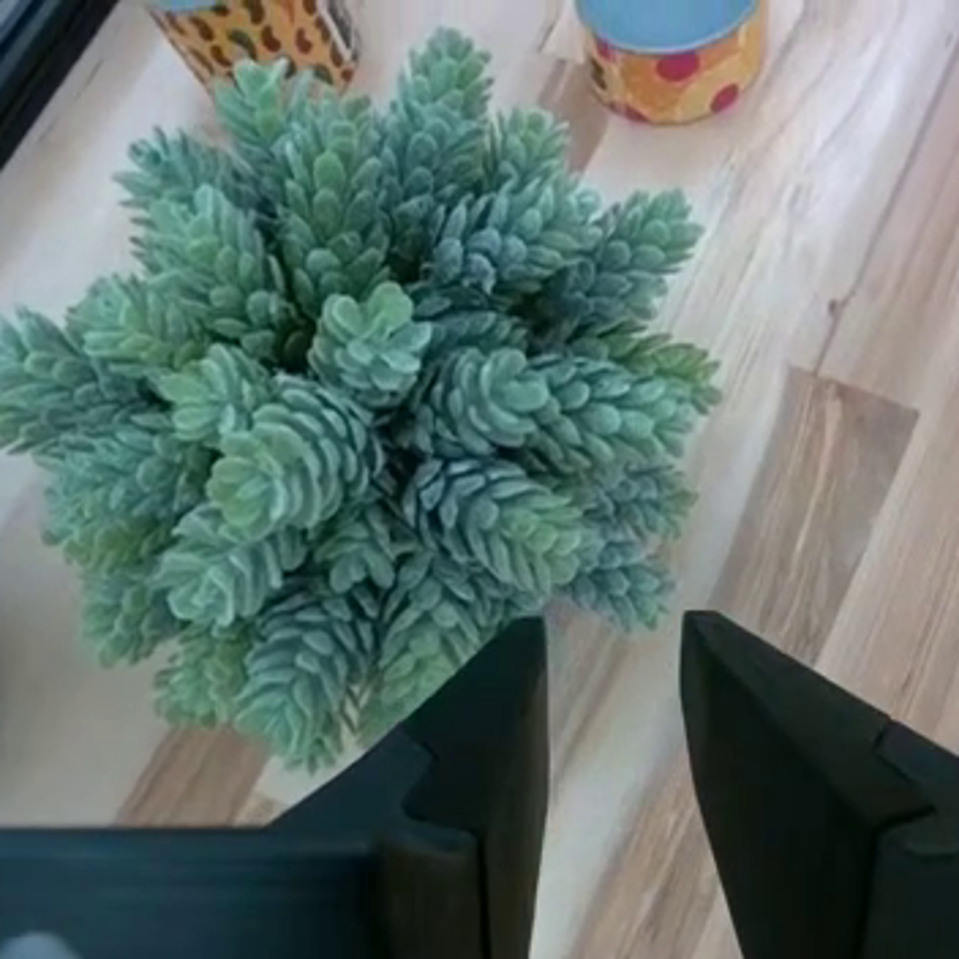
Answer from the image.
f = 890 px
TCP move to the small spiky green plant @ (352, 412) (L/R, U/D, F/B) (millimeters; count left and down and forward as positive): [+40, -19, +47]
